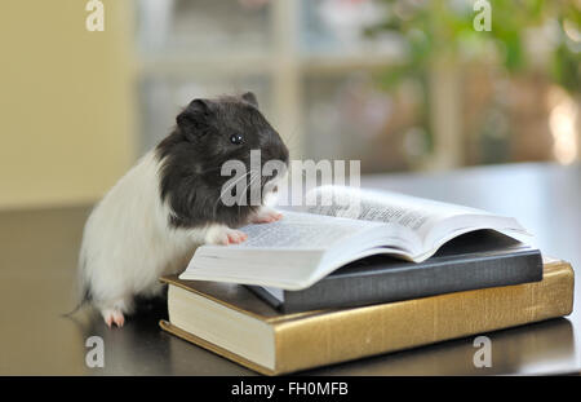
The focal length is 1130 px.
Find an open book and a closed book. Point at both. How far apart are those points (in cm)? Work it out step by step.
Open book: at (340, 238), depth ≈ 58.0 cm
Closed book: at (354, 326), depth ≈ 57.7 cm
Difference in the image plane ≈ 4.5 cm
Depth difference = 58.0 - 57.7 = 0.3 cm
Distance = √(difference in the image plane² + depth difference²) = √(4.5² + 0.3²) = 4.5 cm
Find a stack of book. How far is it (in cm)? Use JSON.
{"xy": [362, 281], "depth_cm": 57.8}
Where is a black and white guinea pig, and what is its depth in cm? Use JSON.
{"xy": [174, 203], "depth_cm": 64.8}
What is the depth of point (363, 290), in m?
0.579
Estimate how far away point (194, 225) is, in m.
0.653
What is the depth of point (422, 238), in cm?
60.6
